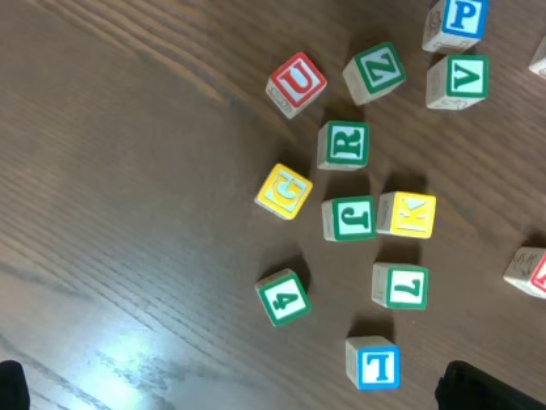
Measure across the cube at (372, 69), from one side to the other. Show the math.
Physical span ≈ 3.3 cm
Edges: (364, 51), (383, 94)
Apparent span = √((383 - 364)² + (94 - 51)²) = 47 px
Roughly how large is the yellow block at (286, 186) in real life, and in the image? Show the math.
Physical span ≈ 3.1 cm
Edges: (273, 211), (295, 172)
Apparent span = √((295 - 273)² + (211 - 172)²) = 45 px
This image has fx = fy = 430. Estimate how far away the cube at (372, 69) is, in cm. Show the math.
Depth = focal length · physical span / apparent span = 430 · 3.3 / 47 = 30.2 cm
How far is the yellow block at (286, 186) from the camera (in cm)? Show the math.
Depth = focal length · physical span / apparent span = 430 · 3.1 / 45 = 29.6 cm
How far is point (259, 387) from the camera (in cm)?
33.3
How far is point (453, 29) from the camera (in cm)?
29.6
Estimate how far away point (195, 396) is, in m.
0.332
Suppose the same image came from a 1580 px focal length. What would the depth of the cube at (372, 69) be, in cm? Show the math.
Depth = focal length · physical span / apparent span = 1580 · 3.3 / 47 = 110.9 cm
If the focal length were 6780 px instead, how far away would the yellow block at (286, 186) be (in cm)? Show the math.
Depth = focal length · physical span / apparent span = 6780 · 3.1 / 45 = 467.1 cm
